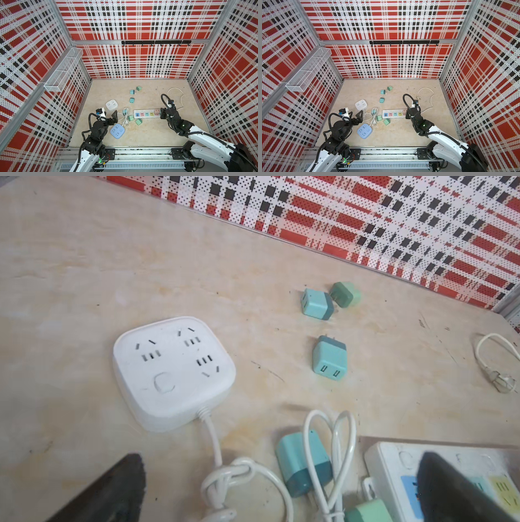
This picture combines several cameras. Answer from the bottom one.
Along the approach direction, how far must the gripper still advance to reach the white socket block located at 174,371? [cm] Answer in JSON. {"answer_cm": 14.9}
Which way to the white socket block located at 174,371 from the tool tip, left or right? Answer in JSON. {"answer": "left"}
